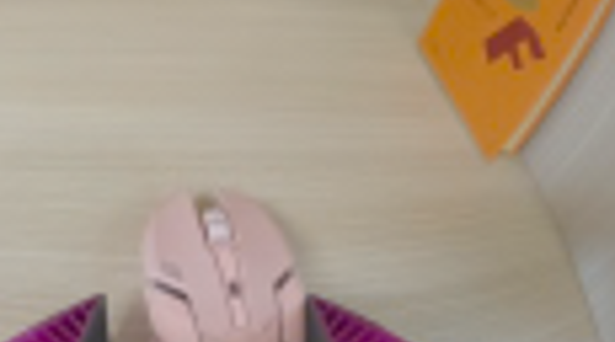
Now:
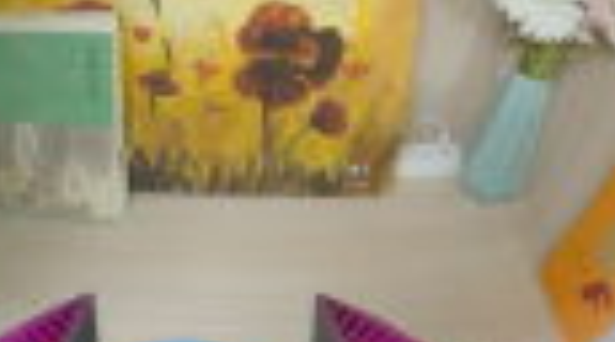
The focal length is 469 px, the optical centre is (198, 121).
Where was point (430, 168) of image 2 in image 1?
out of view
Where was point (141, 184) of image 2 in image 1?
out of view
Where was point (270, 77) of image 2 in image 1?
out of view
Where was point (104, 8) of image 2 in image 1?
out of view
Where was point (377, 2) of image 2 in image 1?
out of view
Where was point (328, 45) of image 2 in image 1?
out of view
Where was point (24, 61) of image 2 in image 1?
out of view
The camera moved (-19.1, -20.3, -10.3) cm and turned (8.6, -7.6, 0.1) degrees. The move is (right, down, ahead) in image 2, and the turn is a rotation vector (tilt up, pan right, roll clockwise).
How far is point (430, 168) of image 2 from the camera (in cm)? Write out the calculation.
In image 1: out of view, so can't triangulate
Estimated depth ≈ 59.8 cm
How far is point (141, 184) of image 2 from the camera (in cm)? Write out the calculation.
In image 1: out of view, so can't triangulate
Estimated depth ≈ 58.3 cm
